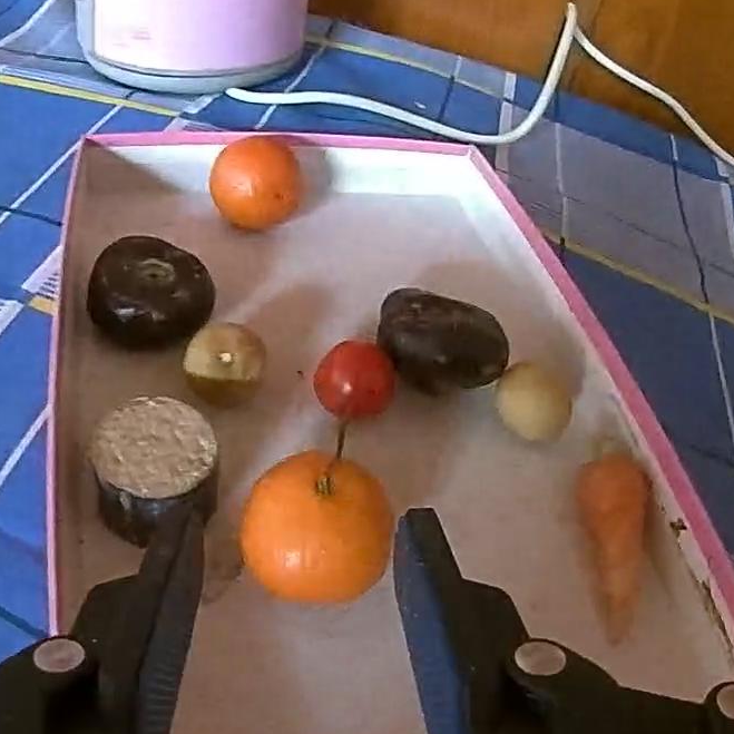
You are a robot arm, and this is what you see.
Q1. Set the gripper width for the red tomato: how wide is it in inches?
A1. roughly 1.0 inches

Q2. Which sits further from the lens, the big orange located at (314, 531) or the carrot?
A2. The carrot.

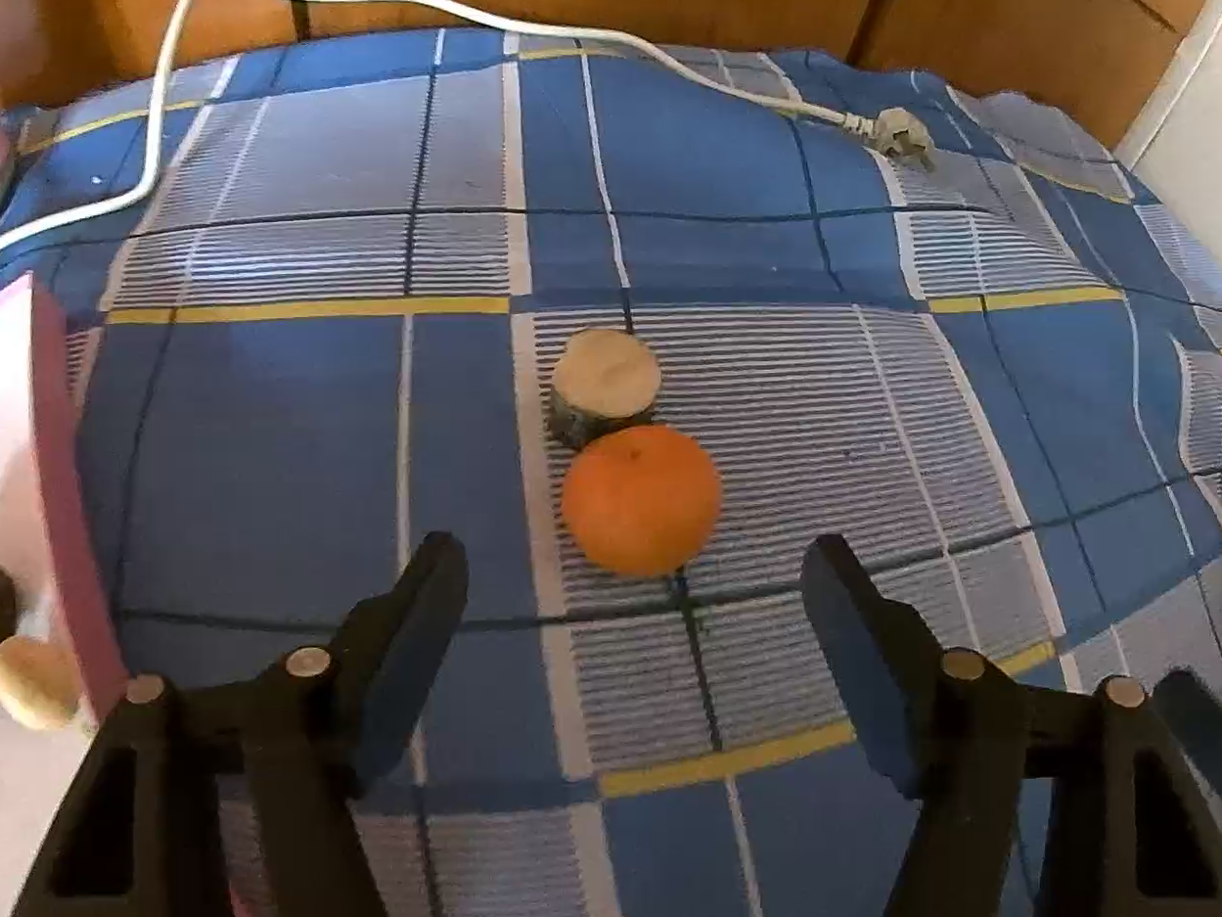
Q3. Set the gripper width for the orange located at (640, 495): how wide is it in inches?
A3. roughly 1.5 inches

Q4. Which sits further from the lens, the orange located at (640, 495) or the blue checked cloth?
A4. The blue checked cloth.

